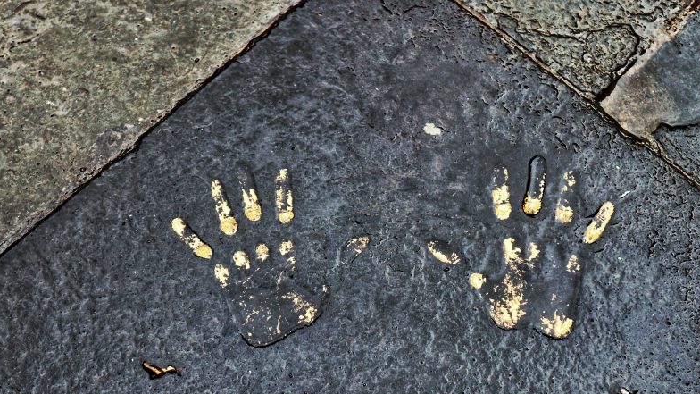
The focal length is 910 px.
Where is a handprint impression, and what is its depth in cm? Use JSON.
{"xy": [262, 266], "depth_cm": 88.6}
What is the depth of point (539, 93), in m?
0.940
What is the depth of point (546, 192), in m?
0.911
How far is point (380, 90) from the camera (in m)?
0.937
